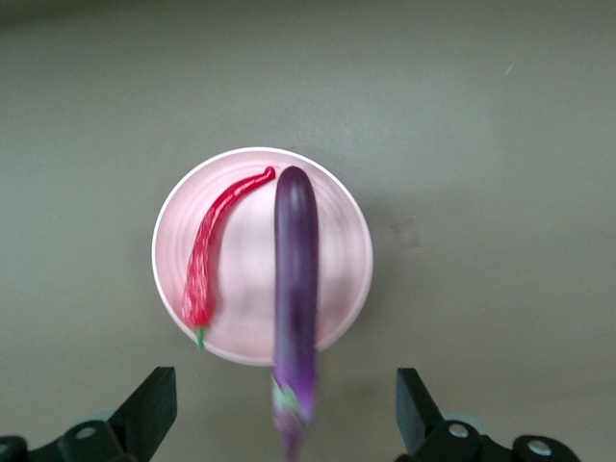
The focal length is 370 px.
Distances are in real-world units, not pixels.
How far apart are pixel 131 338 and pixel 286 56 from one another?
313 millimetres

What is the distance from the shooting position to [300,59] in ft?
1.110

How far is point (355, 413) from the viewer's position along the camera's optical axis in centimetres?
37.8

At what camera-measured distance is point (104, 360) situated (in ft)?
1.243

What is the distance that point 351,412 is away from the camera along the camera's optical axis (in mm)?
378

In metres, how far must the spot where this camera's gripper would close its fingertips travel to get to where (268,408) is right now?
0.247

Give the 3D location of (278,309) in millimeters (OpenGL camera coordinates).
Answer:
(-22, -51, -257)

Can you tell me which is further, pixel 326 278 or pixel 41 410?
pixel 41 410

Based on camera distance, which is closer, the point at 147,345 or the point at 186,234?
the point at 186,234

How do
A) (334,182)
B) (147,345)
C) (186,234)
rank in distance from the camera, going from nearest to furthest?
1. (334,182)
2. (186,234)
3. (147,345)

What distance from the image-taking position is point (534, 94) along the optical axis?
0.334 metres

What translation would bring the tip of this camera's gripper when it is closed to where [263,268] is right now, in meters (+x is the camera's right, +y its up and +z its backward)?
(-0.035, 0.031, -0.193)

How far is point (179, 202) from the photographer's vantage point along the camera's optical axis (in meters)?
0.338

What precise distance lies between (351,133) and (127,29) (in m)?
0.228

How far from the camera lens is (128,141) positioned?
0.352m

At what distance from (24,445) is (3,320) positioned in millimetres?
367

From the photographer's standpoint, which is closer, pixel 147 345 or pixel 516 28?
pixel 516 28

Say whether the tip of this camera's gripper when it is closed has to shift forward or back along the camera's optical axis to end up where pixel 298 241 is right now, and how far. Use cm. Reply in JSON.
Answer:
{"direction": "forward", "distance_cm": 7.5}

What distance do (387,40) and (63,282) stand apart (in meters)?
0.388

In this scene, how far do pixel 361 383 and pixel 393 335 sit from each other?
2.34 inches

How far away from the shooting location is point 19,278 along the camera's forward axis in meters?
0.370

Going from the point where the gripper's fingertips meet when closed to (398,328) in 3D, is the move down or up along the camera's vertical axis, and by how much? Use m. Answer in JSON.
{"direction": "down", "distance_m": 0.029}

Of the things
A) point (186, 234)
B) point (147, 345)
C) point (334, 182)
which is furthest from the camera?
point (147, 345)

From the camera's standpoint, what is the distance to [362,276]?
1.130 feet

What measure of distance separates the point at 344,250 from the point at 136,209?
0.203 metres

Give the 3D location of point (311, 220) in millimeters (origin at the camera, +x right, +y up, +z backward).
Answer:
(0, 9, -241)

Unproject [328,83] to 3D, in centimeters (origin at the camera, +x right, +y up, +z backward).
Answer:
(1.6, 13.9, -34.0)
